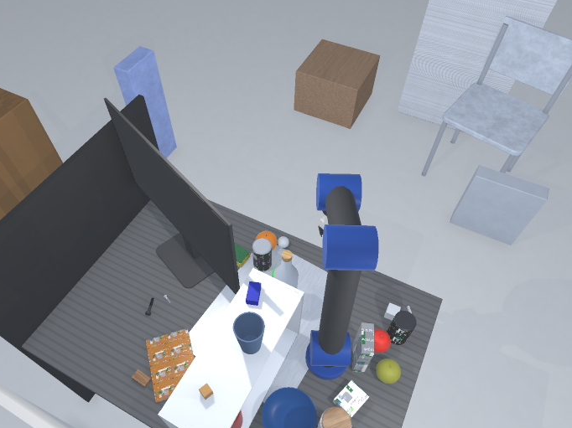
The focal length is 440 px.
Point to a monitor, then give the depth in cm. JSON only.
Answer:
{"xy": [179, 212], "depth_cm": 132.2}

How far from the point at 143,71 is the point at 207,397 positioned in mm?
1809

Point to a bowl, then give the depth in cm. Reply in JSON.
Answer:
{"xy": [288, 416], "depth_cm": 126.3}

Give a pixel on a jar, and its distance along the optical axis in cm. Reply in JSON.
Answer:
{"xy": [334, 426], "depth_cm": 115.4}

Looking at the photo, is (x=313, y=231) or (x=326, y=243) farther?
(x=313, y=231)

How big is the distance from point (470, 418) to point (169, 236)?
149.0cm

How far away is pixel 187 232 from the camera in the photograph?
1386 mm

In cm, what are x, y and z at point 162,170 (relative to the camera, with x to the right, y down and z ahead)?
(-34.6, -12.2, 122.0)

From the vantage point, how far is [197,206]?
1.142m

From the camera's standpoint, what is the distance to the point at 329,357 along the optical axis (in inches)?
49.27

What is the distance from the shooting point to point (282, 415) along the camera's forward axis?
4.147 feet

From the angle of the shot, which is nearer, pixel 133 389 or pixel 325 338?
pixel 325 338

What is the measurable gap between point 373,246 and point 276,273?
0.452 m

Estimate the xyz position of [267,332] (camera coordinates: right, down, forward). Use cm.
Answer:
(-4.8, 30.5, 112.5)

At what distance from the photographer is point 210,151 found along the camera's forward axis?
283.6cm

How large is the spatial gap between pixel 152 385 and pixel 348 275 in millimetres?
733

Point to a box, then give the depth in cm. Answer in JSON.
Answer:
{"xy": [351, 399], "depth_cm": 127.5}

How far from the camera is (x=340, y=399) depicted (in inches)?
50.11

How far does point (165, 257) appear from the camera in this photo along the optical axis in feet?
5.144

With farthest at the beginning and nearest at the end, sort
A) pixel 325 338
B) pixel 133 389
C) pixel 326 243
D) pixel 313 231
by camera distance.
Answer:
pixel 313 231, pixel 133 389, pixel 325 338, pixel 326 243

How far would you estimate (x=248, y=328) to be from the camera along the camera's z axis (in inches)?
42.93
